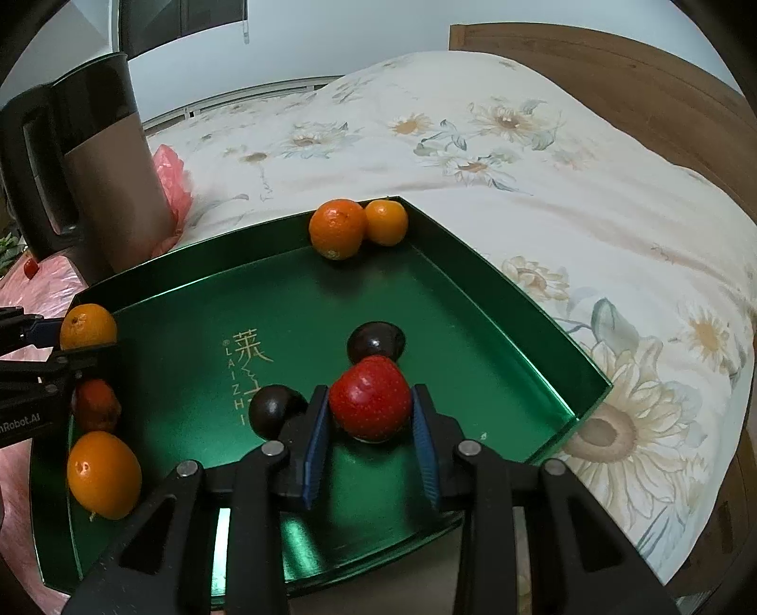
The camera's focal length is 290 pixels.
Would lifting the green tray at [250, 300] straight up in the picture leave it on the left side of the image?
yes
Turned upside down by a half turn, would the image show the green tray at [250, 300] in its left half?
no
